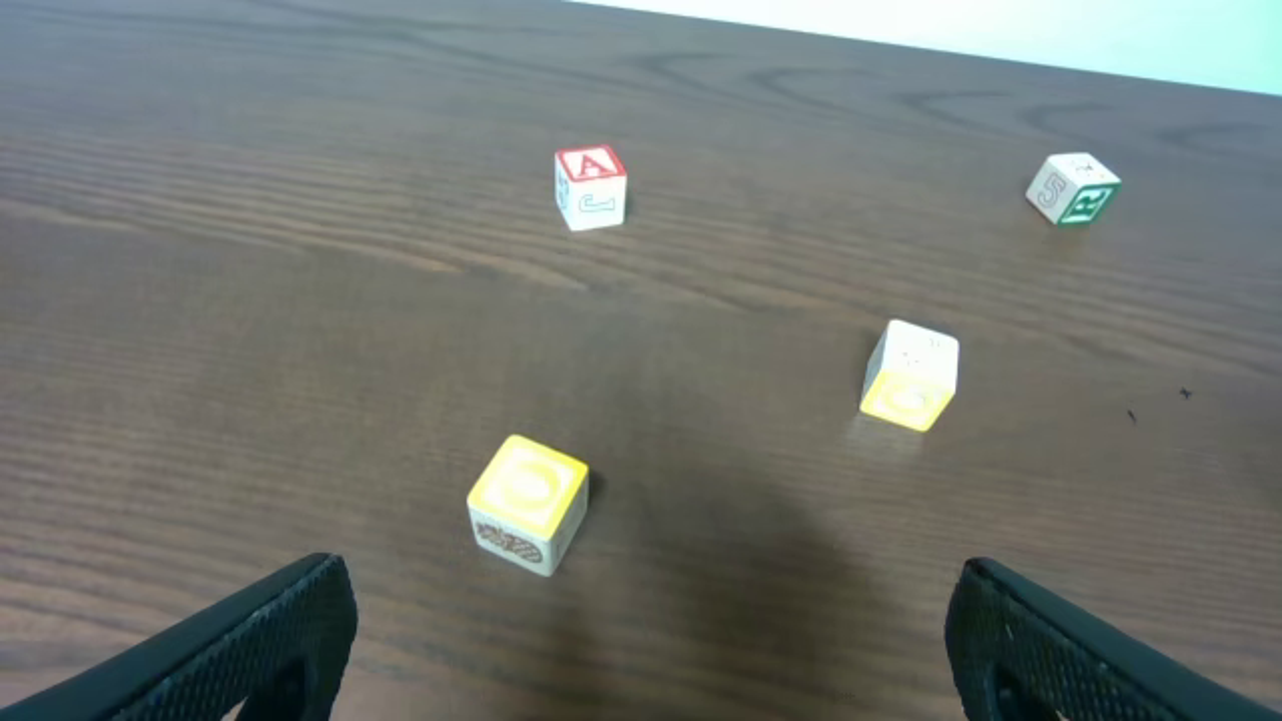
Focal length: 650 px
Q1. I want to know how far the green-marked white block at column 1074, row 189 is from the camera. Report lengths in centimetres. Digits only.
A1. 36.7

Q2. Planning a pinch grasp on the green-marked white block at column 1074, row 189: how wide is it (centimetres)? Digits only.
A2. 4.2

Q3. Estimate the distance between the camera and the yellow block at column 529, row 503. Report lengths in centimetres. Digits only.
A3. 20.4

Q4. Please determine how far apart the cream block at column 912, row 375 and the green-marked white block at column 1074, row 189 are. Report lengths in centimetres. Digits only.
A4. 20.5

